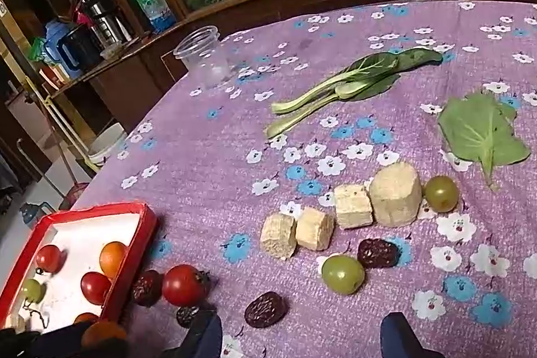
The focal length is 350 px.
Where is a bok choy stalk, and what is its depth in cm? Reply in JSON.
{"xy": [350, 73], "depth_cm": 36.4}
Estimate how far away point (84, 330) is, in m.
0.200
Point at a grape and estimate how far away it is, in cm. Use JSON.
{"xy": [341, 274], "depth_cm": 20.7}
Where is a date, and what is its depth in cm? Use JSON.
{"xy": [265, 308], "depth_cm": 21.6}
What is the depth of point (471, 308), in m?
0.183
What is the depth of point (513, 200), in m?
0.210
